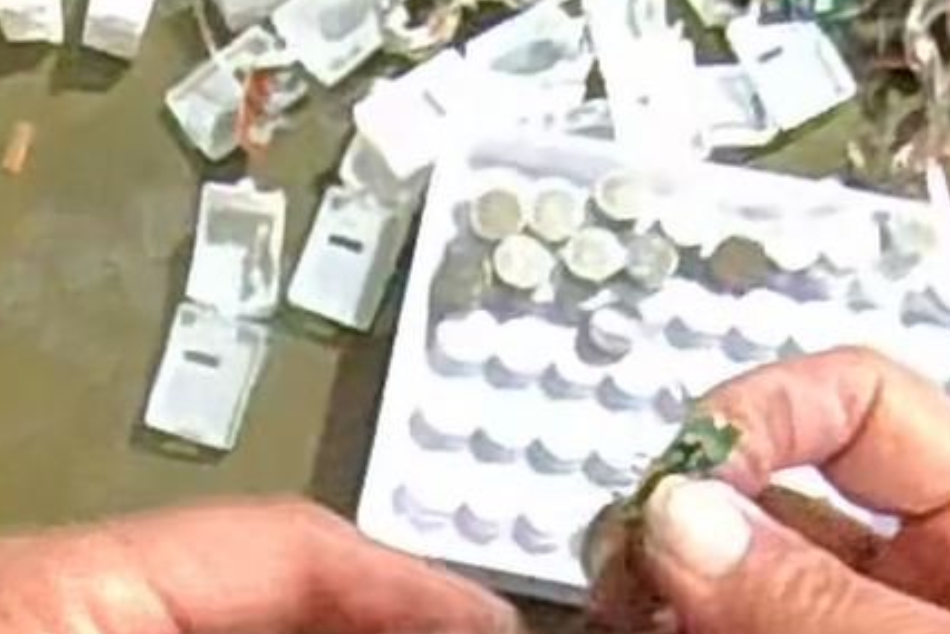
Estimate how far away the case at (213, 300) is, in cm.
37.7
